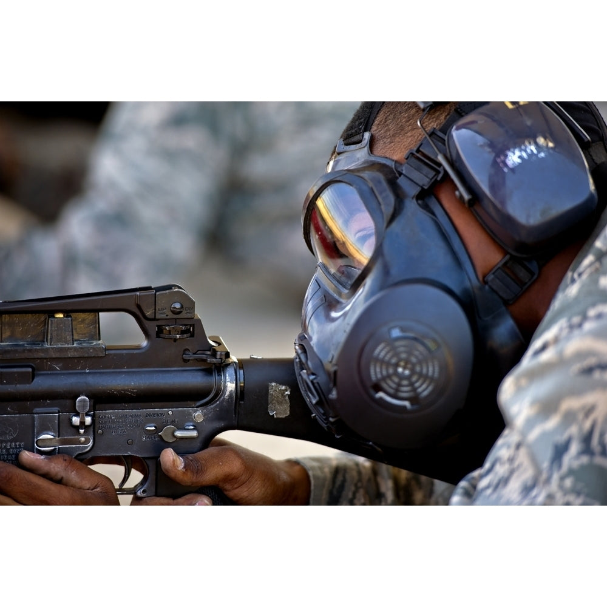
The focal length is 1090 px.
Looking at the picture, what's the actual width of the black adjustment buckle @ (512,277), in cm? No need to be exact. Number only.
3

